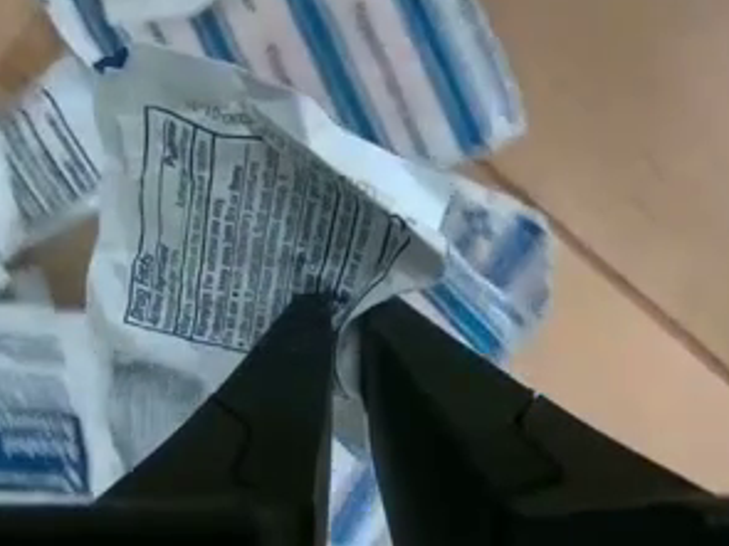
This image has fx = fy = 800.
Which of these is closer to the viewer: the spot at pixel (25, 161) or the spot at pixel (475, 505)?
The spot at pixel (475, 505) is closest.
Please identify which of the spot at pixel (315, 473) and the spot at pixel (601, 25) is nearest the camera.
Looks like the spot at pixel (315, 473).
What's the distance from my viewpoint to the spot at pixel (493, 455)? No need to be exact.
About 0.07 m.
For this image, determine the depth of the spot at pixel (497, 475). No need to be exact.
I'd say 0.06 m.
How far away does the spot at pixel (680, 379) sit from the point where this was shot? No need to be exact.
The depth is 0.17 m.
